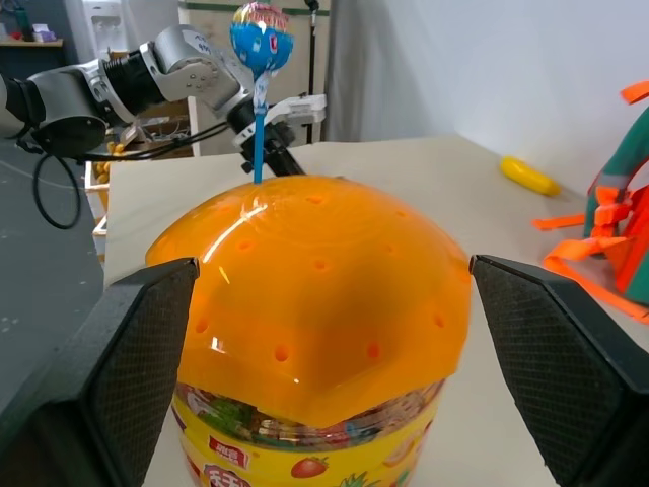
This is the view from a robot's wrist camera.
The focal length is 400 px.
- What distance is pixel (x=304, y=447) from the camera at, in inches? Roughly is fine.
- 6in
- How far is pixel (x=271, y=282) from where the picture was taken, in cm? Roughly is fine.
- 13cm
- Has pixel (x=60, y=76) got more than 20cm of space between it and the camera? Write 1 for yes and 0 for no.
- 1
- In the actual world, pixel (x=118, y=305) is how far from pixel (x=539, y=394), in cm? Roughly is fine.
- 8cm
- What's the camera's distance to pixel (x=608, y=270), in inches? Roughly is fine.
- 20in
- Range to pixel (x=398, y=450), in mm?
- 163mm
